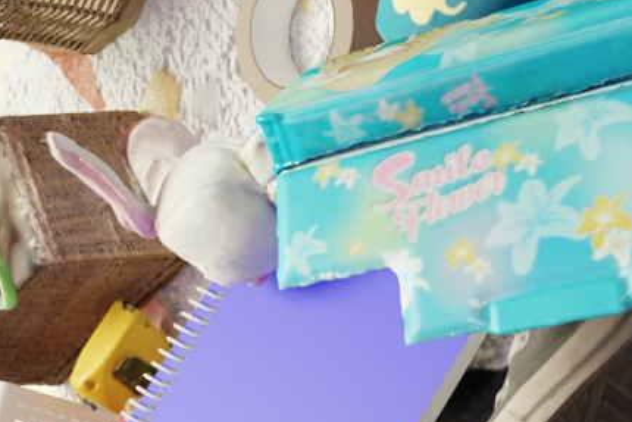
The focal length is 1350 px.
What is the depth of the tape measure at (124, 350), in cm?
85.1
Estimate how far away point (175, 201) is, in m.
0.653
